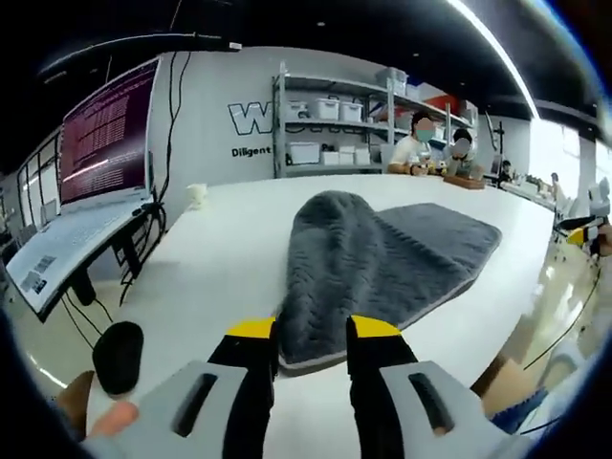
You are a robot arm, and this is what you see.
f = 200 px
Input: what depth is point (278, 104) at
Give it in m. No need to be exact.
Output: Looks like 2.30 m.
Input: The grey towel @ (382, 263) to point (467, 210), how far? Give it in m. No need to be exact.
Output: I get 0.58 m.
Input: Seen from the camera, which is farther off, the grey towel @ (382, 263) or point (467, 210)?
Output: My answer is point (467, 210).
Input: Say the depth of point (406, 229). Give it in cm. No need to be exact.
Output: 44 cm or so.
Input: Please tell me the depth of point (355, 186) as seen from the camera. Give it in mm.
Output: It's 908 mm away.
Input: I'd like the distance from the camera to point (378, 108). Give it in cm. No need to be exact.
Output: 287 cm.
